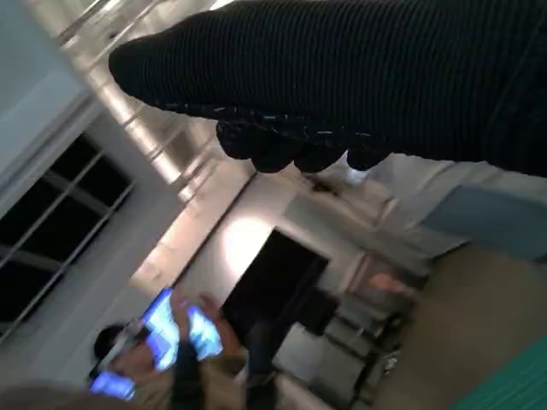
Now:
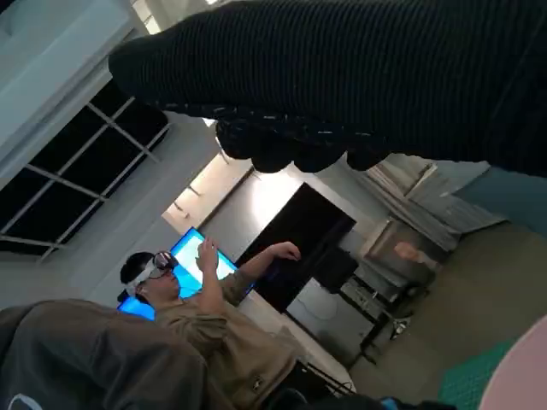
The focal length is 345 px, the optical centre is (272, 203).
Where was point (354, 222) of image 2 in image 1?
[327, 262]
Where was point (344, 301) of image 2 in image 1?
[331, 342]
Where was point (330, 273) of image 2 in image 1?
[311, 317]
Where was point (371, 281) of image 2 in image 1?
[354, 317]
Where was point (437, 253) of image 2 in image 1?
[413, 280]
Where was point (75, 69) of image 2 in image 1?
[30, 140]
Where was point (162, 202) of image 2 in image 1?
[129, 266]
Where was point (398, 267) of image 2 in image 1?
[379, 299]
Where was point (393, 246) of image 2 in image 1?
[371, 278]
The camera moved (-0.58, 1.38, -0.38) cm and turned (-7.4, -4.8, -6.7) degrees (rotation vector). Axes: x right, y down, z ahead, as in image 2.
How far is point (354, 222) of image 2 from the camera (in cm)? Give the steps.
Same point in image 1: (327, 262)
Lens distortion: small
Corrected for the turn = (327, 262) rotated by (7.4, 4.8, 6.7) degrees = (351, 225)
Disparity in x = 351 - 354 = -3 px, too small to triangulate
Depth by eye ≈ 352.0 cm
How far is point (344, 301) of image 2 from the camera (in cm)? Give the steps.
Same point in image 1: (331, 342)
Lens distortion: small
Corrected for the turn = (331, 342) rotated by (7.4, 4.8, 6.7) degrees = (344, 302)
Disparity in y = 302 - 301 = 1 px, too small to triangulate
Depth by eye ≈ 346.7 cm
